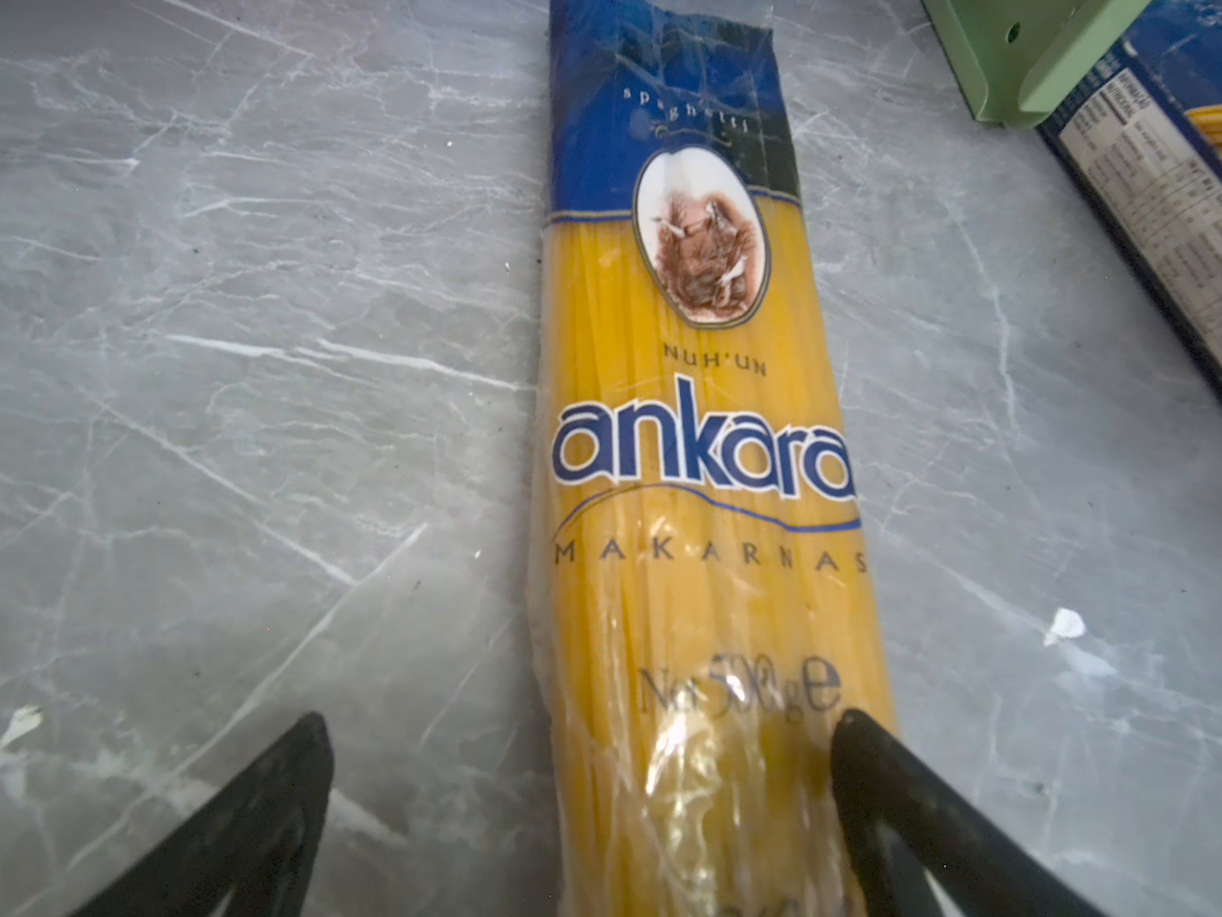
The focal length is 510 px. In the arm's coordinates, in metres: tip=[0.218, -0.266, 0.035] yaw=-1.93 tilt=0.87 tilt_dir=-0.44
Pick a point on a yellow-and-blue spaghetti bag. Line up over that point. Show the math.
Yellow-and-blue spaghetti bag: at (701, 587)
Spot straight below the gripper: (579, 746)
Error right in the picture ~ 0.022 m
Error up in the picture ~ 0.026 m
Picture right, in the arm's axes = (cos(yaw), sin(yaw)) = (cos(-1.93), sin(-1.93)) = (-0.352, -0.936)
Picture up, in the arm's axes = (-sin(yaw), cos(yaw)) = (0.936, -0.352)
Move = error right * picture right + error up * picture up = 0.022 * (-0.352, -0.936) + 0.026 * (0.936, -0.352) = (0.017, -0.030) m
Goal = tip + move = (0.218, -0.266) + (0.017, -0.030) = (0.235, -0.296) m
Distance to move = sqrt(0.017**2 + (-0.030)**2) = 0.034 m
Lined up before moving (within 0.02 m)? 0.034 >= 0.02, so no
